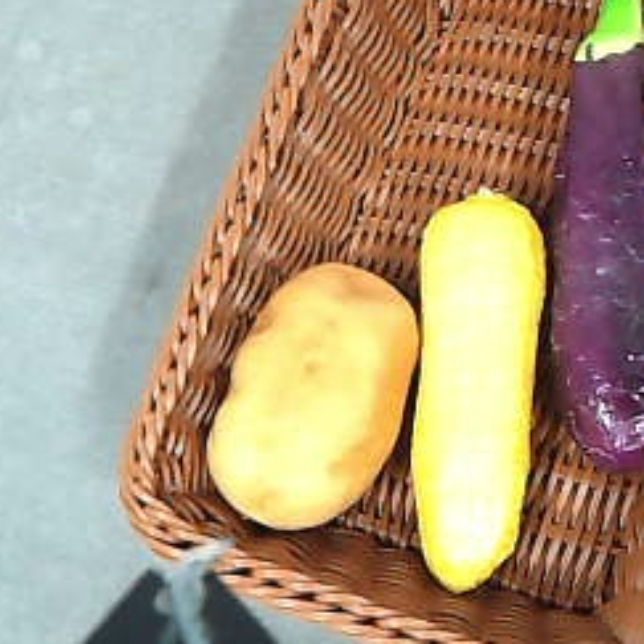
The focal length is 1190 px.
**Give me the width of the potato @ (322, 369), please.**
Roughly 58 millimeters.

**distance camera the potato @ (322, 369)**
Roughly 386 millimeters.

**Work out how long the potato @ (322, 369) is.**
Roughly 91 millimeters.

